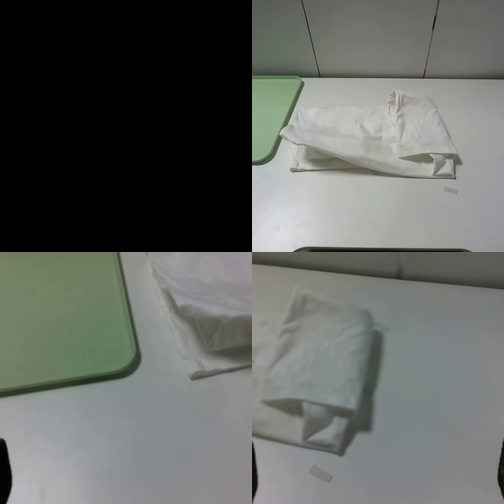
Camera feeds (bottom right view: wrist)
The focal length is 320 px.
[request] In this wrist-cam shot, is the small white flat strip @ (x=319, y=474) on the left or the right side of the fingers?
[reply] Left!
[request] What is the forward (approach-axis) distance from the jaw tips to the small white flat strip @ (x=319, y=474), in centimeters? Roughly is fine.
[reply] About 19 centimeters.
